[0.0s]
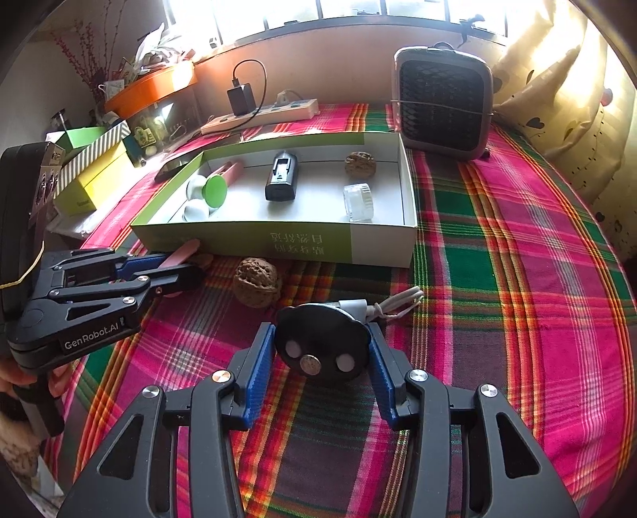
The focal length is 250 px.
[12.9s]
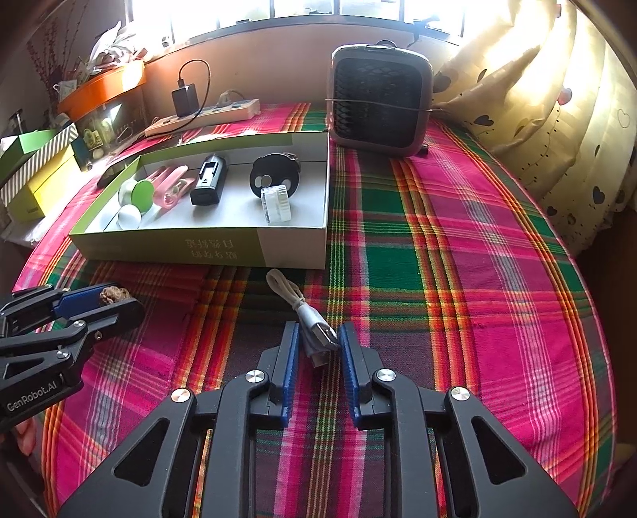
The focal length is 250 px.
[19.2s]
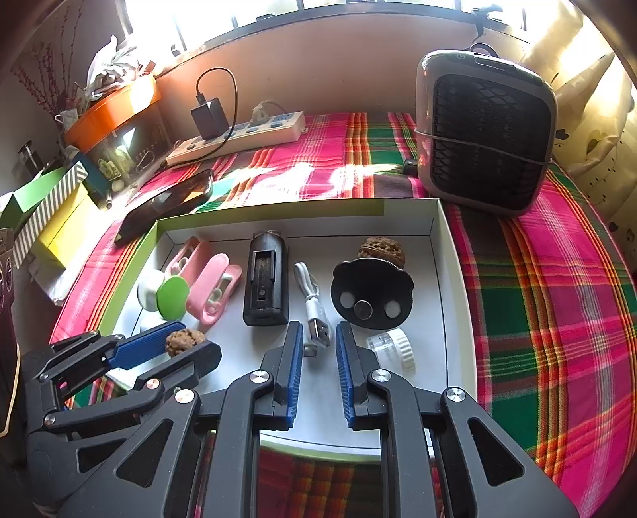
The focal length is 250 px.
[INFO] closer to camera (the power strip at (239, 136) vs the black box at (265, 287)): the black box
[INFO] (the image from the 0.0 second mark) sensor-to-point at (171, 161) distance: 14.2 inches
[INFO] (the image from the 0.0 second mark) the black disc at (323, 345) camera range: 4.2 inches
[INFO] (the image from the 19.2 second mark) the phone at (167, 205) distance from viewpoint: 10.2 inches
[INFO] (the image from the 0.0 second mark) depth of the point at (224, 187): 8.9 inches
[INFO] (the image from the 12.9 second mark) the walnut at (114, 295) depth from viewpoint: 4.5 inches
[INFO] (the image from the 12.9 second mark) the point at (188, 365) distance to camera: 4.6 inches
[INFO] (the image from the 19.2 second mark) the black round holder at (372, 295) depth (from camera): 5.0 inches
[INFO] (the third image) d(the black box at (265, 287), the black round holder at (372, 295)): 2.5 inches
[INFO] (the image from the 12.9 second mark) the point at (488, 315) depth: 5.2 inches
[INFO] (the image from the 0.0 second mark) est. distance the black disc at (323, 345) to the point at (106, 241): 13.5 inches
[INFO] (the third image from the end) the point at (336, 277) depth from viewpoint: 6.1 inches
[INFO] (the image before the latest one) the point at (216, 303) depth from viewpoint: 5.6 inches
